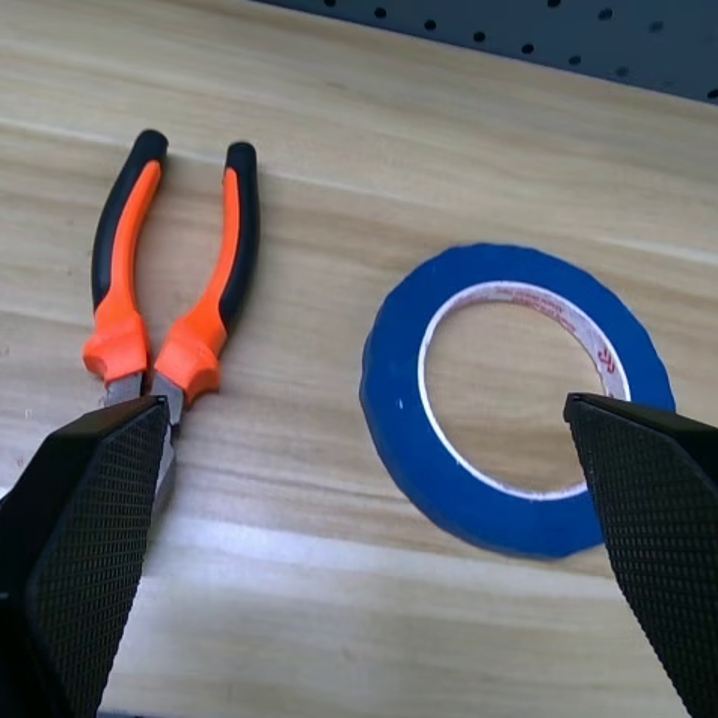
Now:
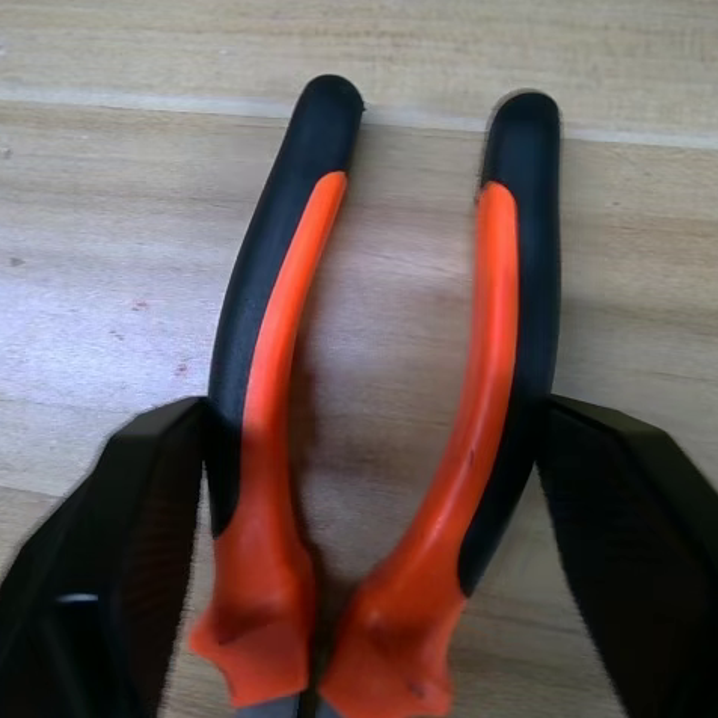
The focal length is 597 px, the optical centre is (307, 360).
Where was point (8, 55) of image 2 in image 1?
out of view
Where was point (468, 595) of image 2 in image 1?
[222, 335]
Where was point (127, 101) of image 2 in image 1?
[64, 132]
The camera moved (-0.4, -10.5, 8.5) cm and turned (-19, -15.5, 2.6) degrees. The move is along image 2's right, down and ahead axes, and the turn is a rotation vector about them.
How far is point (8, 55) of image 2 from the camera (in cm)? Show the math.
Same point in image 1: out of view, so can't triangulate
Depth ~ 12.5 cm
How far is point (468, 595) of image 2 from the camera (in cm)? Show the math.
Same point in image 1: (222, 335)
Lens distortion: small
Without the rotation = (222, 335) rotated by (19, 15.5, -2.6) degrees = (380, 126)
Shift in y = 126 - 595 = -469 px
Pixels from centre = 126 - 360 = -234 px
Depth = (focal length * move down - pixels from centre * move ahead) / shift = (597 * (-10.5) - (-234) * 8.5) / (-469) = (-6268.5 - (-1989)) / (-469) = -4279.5 / (-469) = 9.1 cm
